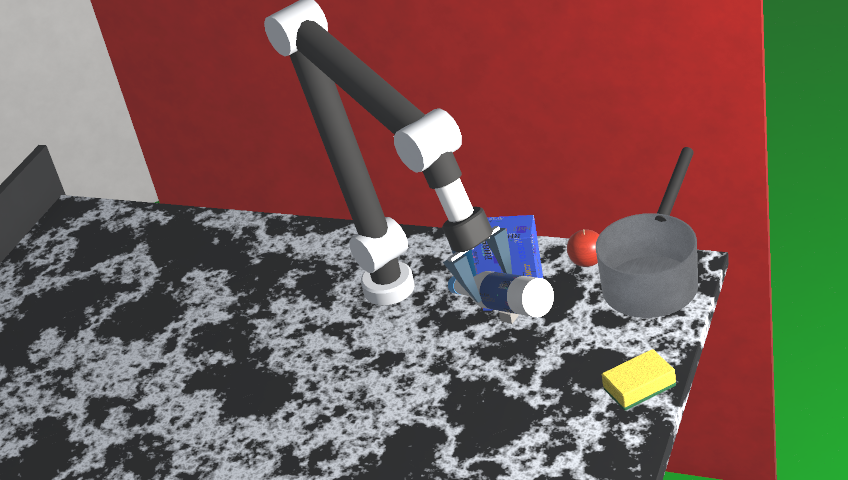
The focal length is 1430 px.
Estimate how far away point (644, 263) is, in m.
2.515
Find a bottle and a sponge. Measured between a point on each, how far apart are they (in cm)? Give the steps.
Bottle: at (510, 293), depth ≈ 218.3 cm
Sponge: at (638, 379), depth ≈ 224.1 cm
Offset in the image plane ≈ 24.6 cm
Depth offset = 224.1 - 218.3 = 5.8 cm
Distance = √(offset in the image plane² + depth offset²) = √(24.6² + 5.8²) = 25.3 cm
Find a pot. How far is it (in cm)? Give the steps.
Position in the image: (650, 254)
Opposite edges: (599, 235), (693, 231)
Size in pixels = √((693 - 599)² + (235 - 231)²) = 94 px
Real size ≈ 16.1 cm
Depth = focal length × real size / size in pixels = 1430 × 16.1 / 94 = 244.9 cm
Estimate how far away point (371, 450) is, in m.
2.264
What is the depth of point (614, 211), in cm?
295.8
